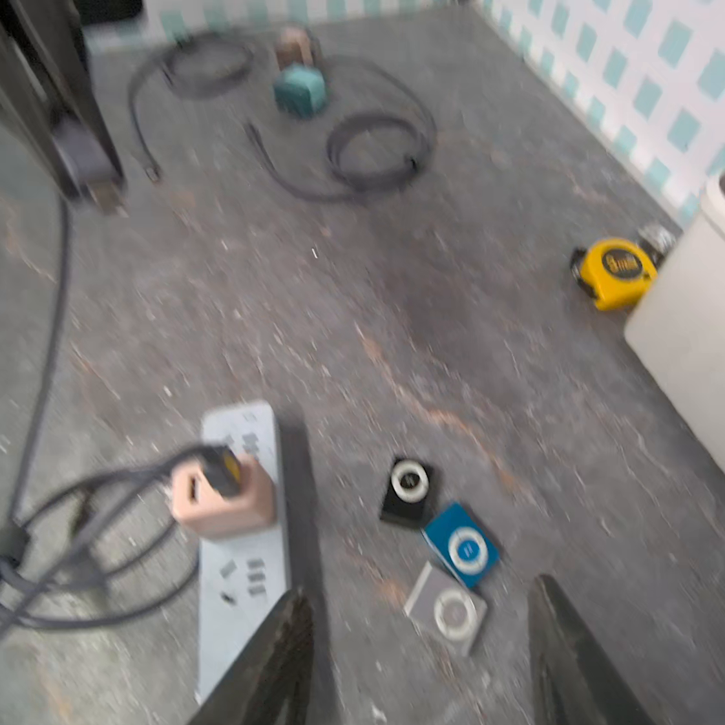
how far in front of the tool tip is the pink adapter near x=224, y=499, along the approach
10 cm.

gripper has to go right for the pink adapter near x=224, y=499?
No.

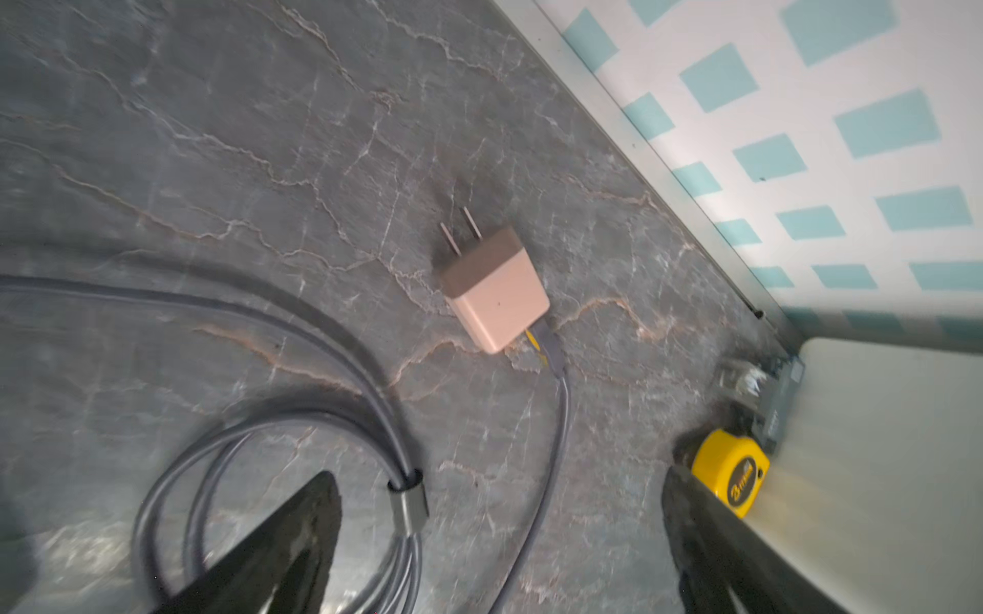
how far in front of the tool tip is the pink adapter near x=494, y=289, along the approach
8 cm.

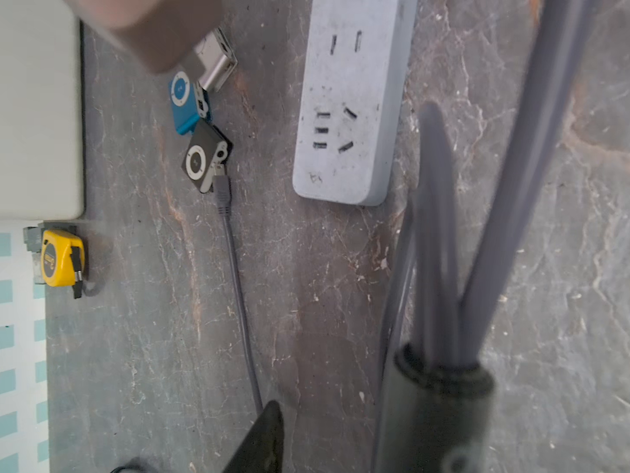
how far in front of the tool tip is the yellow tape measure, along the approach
21 cm.

